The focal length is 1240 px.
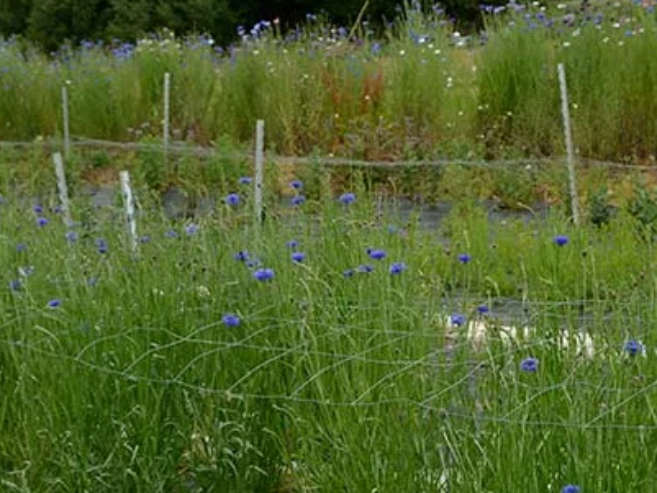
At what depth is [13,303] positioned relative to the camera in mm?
3729

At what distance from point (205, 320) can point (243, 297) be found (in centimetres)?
12

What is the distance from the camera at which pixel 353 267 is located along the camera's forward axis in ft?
11.2

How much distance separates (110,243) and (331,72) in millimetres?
5666

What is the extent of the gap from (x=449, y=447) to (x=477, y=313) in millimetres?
363

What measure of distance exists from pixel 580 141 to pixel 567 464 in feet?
18.3

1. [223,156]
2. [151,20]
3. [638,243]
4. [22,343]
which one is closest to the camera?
[22,343]

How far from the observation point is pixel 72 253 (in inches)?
148

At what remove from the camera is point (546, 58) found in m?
7.98

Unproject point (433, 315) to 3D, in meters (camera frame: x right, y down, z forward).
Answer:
(0.25, 0.16, 2.93)

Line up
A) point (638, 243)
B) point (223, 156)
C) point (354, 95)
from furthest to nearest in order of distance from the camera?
1. point (354, 95)
2. point (223, 156)
3. point (638, 243)

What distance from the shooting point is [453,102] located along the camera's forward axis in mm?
8252

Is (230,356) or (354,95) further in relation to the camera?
(354,95)

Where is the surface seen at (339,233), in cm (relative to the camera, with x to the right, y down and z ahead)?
(4, -4, 371)

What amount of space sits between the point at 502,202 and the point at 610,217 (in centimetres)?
113

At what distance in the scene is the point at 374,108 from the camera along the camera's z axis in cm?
887

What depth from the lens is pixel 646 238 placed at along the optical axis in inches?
171

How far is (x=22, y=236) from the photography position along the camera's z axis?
4.23 metres

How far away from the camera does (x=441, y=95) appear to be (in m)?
8.42

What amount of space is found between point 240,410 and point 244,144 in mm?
6245

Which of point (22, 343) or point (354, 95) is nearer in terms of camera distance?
point (22, 343)

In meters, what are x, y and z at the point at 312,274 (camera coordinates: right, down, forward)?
(-0.04, 0.07, 3.22)

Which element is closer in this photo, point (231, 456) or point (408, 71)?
point (231, 456)
